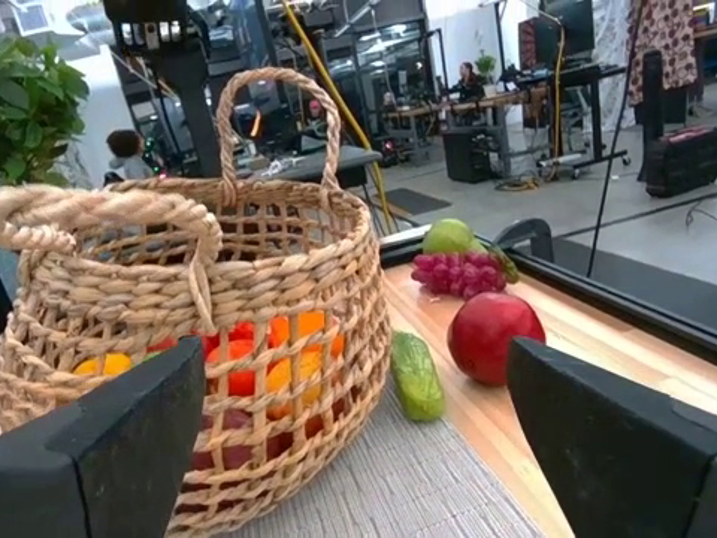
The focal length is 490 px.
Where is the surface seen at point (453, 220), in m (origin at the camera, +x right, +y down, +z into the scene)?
(0.134, -0.070, 0.704)

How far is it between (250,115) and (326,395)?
149.0 centimetres

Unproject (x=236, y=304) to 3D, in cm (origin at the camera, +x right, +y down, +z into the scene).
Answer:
(-6.1, 1.8, 23.8)

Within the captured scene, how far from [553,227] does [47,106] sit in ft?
11.311

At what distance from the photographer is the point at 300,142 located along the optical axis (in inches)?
59.02

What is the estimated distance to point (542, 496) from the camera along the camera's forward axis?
0.315 meters

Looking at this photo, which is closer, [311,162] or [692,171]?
[311,162]

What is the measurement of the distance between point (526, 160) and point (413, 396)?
5.116 meters

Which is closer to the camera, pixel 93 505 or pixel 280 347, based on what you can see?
pixel 93 505

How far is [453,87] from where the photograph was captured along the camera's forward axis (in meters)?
5.017

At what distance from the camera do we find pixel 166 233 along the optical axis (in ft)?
1.496

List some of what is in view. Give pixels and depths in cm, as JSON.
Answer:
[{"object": "green cucumber", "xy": [416, 372], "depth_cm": 41.3}, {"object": "red apple", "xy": [495, 336], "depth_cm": 41.5}, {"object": "green pear", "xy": [450, 236], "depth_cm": 67.7}]

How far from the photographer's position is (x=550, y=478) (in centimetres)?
9.4

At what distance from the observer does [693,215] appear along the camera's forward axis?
3200mm

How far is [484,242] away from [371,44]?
15.557 feet

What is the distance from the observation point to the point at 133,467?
7.0 cm

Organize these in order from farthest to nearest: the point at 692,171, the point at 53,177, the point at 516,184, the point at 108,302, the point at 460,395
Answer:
1. the point at 516,184
2. the point at 692,171
3. the point at 53,177
4. the point at 460,395
5. the point at 108,302

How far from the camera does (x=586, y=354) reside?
46.0 centimetres
